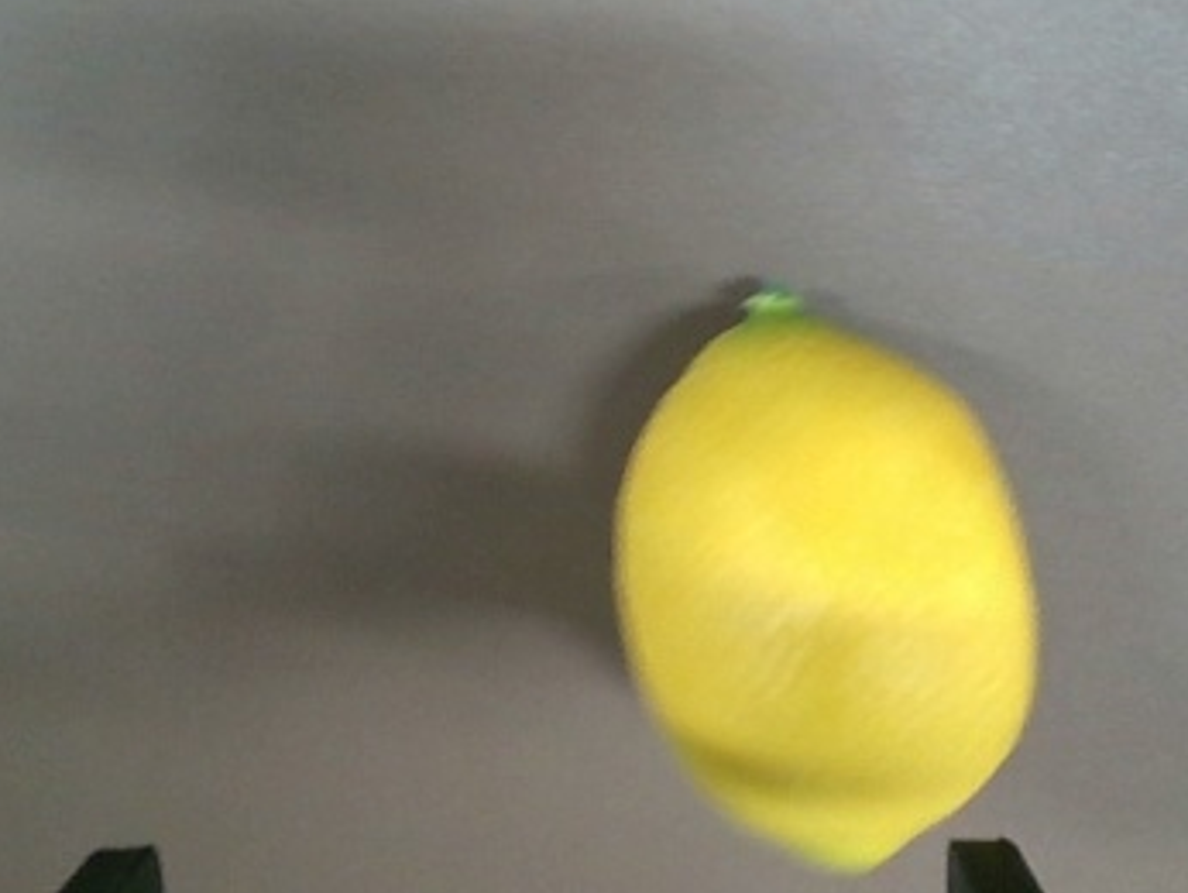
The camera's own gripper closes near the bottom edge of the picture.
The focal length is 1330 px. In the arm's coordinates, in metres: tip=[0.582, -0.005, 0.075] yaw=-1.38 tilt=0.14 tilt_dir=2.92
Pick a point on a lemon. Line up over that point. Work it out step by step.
Lemon: at (825, 595)
Going straight down, the gripper lands at: (603, 624)
Gap right in the picture ~ 0.033 m
Gap up in the picture ~ 0.025 m
Picture right, in the arm's axes = (cos(yaw), sin(yaw)) = (cos(-1.38), sin(-1.38)) = (0.190, -0.982)
Picture up, in the arm's axes = (-sin(yaw), cos(yaw)) = (0.982, 0.190)
Move = gap right * picture right + gap up * picture up = 0.033 * (0.190, -0.982) + 0.025 * (0.982, 0.190) = (0.031, -0.028) m
Target = tip + move = (0.582, -0.005) + (0.031, -0.028) = (0.613, -0.033) m
Length of the move = sqrt(0.031**2 + (-0.028)**2) = 0.042 m
Lined up before the move (within 0.02 m)? 0.042 >= 0.02, so no
